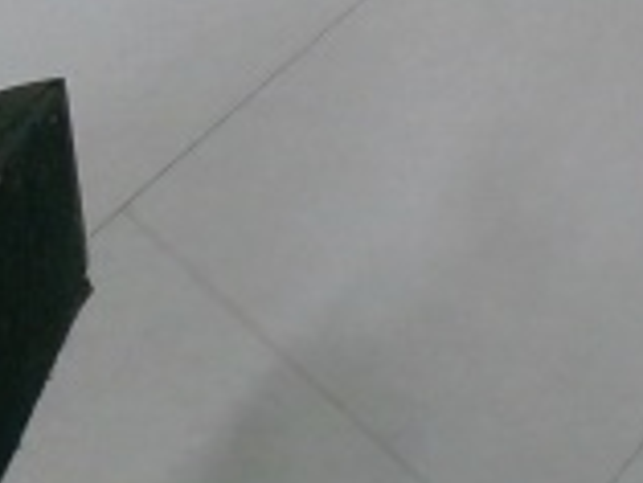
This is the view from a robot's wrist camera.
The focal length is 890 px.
* **3D distance between the spot at pixel (407,22) and the spot at pixel (534,210):** 0.049 meters
* **distance the spot at pixel (571,38) to the spot at pixel (284,472):** 0.100 meters
* **the spot at pixel (96,440) z-depth:** 0.145 meters
* **the spot at pixel (284,472) camera range:** 0.140 meters
* **the spot at pixel (321,112) / the spot at pixel (96,440) distance:** 0.072 meters
* **the spot at pixel (407,22) distance to camera:** 0.178 meters
* **the spot at pixel (534,210) depth from viewpoint:** 0.157 meters
